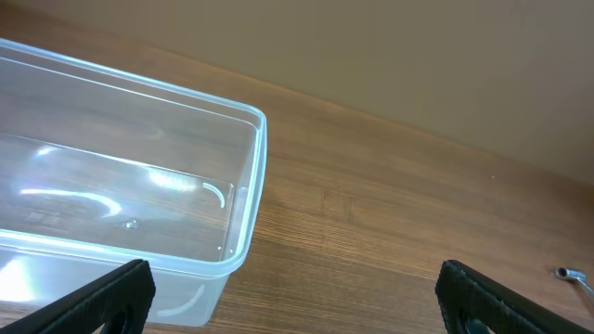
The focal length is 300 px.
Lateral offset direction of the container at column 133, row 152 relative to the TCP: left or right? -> left
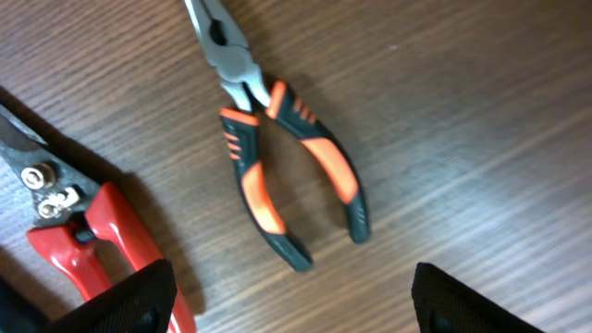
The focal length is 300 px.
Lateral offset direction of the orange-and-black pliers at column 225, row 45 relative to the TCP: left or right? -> left
